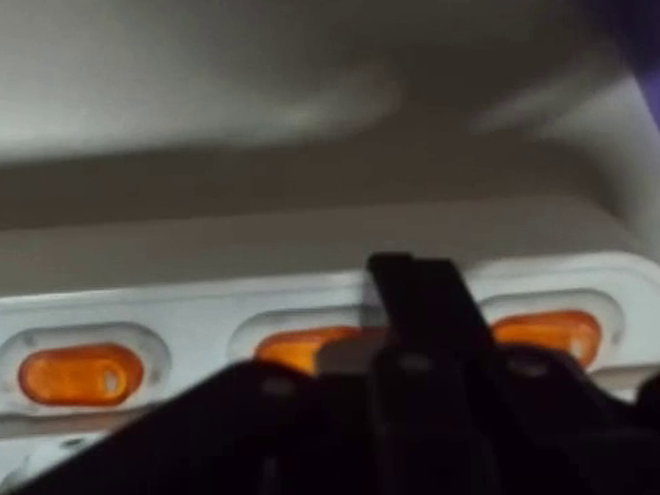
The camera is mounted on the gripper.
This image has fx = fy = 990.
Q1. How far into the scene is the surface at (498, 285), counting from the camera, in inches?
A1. It's 7.2 inches away.

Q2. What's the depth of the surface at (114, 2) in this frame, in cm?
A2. It's about 18.3 centimeters away.

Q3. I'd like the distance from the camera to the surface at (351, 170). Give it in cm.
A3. Close to 20.6 centimeters.

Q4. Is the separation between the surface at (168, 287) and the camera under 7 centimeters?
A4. No.

